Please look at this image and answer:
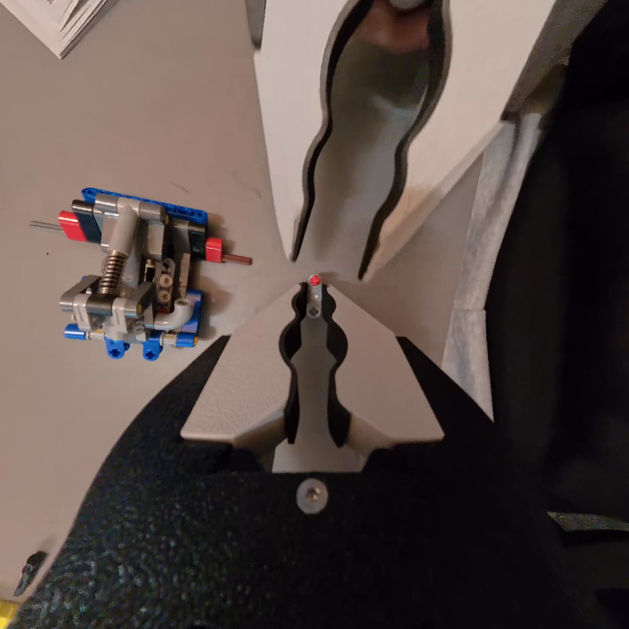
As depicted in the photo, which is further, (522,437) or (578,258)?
(522,437)

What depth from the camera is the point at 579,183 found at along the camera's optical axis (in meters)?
0.183

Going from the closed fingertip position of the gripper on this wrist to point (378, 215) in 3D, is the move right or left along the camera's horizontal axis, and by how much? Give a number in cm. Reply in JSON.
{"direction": "right", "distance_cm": 2.4}

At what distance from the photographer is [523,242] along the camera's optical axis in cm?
20.5

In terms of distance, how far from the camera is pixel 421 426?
0.219 ft

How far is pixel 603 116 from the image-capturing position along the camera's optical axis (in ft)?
0.590

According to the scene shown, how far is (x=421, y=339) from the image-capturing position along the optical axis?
0.175 metres

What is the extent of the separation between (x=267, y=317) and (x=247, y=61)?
0.151 m

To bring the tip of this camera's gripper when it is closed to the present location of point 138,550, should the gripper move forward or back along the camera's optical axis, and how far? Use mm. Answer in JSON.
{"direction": "back", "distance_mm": 110}

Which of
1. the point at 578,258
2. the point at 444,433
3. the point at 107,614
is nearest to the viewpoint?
the point at 107,614

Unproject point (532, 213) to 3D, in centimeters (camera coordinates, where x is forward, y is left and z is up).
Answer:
(20.3, -16.8, 7.8)

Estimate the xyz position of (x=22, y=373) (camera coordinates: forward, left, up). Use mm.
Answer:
(149, 165, -33)

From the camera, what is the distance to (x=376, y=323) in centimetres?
10.3

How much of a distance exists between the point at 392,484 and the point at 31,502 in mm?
223

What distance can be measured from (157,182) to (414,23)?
0.468ft

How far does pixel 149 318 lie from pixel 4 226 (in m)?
0.106

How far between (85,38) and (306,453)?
0.265 meters

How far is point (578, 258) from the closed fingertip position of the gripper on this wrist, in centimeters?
18.1

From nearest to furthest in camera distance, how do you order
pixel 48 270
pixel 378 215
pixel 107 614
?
pixel 107 614
pixel 378 215
pixel 48 270

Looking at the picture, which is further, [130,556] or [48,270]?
[48,270]

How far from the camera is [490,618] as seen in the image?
0.037 meters

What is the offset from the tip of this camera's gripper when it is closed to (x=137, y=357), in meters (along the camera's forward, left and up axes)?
(0.003, 0.104, -0.040)

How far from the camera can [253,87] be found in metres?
0.150

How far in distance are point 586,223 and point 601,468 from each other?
0.556ft

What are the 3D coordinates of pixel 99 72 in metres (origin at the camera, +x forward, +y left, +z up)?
(0.141, 0.115, 0.129)

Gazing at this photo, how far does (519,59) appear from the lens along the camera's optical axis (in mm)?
68

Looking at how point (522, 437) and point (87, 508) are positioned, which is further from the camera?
point (522, 437)
